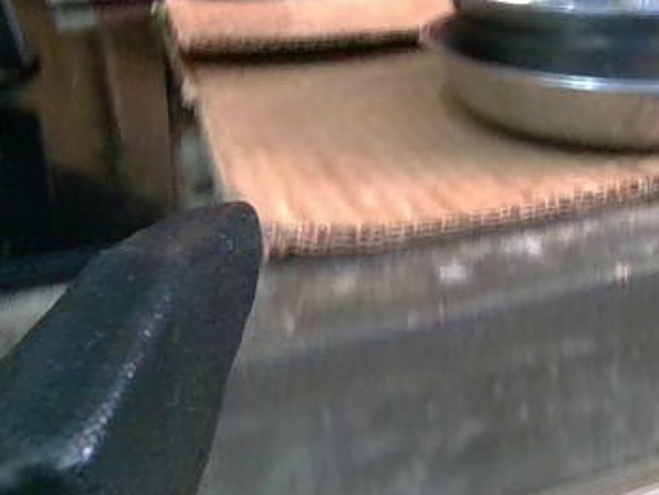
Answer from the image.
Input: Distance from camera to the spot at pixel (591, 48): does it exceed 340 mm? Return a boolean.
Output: False
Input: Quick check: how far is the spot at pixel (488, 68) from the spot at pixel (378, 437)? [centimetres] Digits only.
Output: 12.7
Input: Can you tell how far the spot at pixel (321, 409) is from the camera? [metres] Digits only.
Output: 0.202
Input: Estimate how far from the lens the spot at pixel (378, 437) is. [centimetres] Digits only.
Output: 21.2
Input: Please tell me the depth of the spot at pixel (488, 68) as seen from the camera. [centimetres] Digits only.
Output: 25.6
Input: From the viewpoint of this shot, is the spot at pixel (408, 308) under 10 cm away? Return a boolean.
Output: False
